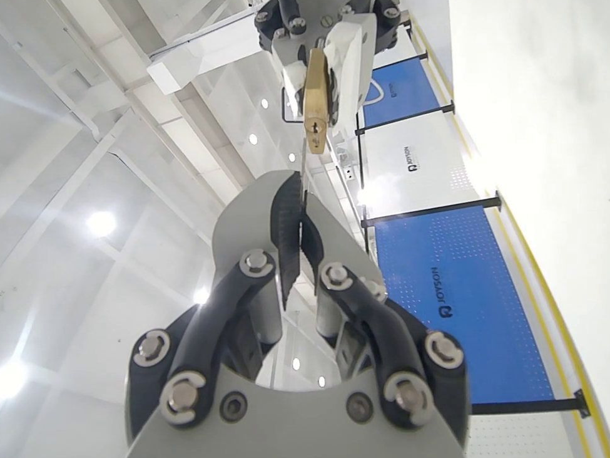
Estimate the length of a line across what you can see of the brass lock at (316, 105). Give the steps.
Real span ≈ 5.2 cm
Opposite edges: (316, 48), (316, 154)
Span in pixels = 154 - 48 = 106 px
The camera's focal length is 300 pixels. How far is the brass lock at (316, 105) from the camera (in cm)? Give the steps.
Distance from the camera = focal length × real span / span in pixels = 300 × 5.2 / 106 = 14.7 cm
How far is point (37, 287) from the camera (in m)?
2.203
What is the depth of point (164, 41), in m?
3.775
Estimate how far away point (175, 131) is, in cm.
367.9
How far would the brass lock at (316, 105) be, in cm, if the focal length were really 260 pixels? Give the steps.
Distance from the camera = focal length × real span / span in pixels = 260 × 5.2 / 106 = 12.8 cm
